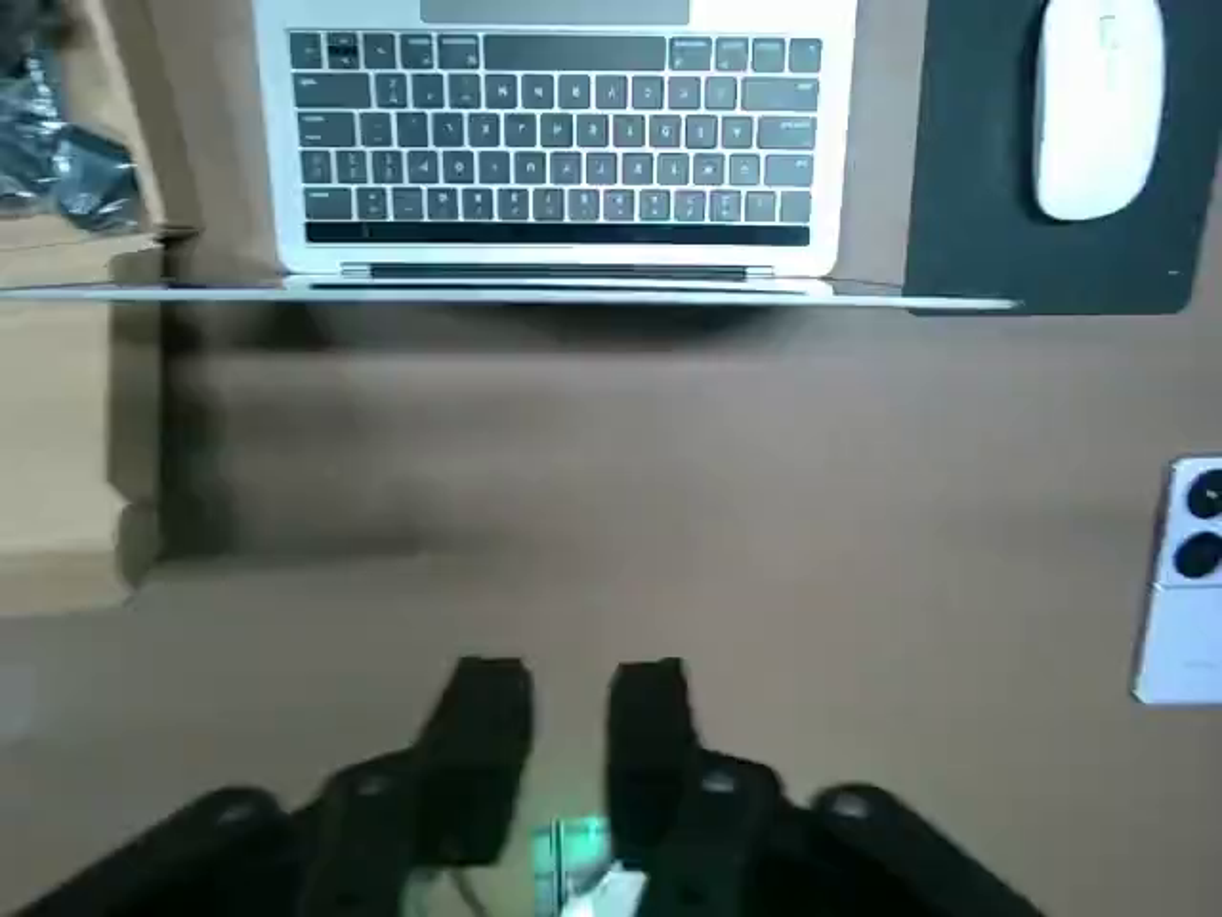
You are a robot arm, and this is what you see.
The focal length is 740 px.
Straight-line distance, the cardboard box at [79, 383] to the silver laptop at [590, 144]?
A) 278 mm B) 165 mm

A) 278 mm

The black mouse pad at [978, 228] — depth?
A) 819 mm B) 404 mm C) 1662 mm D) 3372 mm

B) 404 mm

